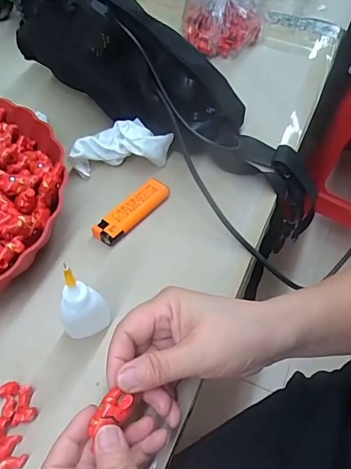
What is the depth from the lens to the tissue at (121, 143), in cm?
40.4
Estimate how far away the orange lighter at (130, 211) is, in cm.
37.5
